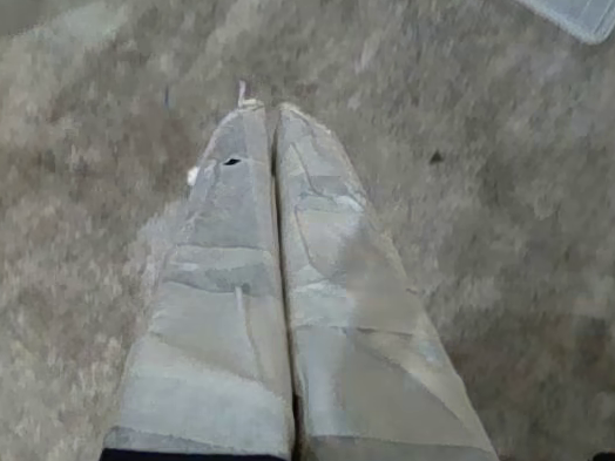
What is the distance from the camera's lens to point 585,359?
2.262 ft

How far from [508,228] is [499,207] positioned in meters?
0.020

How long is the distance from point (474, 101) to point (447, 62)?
44mm

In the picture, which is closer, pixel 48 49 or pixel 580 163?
pixel 48 49

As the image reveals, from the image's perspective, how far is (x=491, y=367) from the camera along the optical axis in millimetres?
674

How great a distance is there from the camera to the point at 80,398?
613 mm

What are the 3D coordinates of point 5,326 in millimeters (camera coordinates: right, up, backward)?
(-253, -81, -612)

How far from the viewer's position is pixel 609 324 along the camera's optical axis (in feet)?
2.293

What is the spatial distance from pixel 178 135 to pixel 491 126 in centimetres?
28.6

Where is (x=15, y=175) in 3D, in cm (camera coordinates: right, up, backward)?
(-25.7, 4.8, -63.7)

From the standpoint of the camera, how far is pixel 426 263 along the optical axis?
682 mm

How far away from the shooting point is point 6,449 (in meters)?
0.595

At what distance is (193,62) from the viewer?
0.683 m

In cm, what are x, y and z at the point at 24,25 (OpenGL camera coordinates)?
(-26.4, 19.1, -66.3)

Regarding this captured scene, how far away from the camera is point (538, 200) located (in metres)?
0.711

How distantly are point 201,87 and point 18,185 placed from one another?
0.613 ft

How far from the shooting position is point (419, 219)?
0.689m

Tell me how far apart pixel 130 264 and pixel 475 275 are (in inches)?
11.76

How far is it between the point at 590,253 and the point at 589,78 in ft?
0.550
